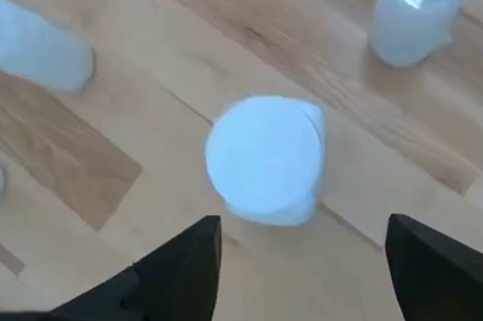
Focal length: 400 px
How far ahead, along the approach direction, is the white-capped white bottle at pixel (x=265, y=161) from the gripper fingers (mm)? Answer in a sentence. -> The forward distance from the fingertips along the tool axis to the white-capped white bottle at pixel (x=265, y=161) is 30 millimeters.
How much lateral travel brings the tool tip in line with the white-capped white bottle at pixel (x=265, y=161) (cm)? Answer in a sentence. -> The lateral move that lines the hand up with the white-capped white bottle at pixel (x=265, y=161) is 1.2 centimeters left.
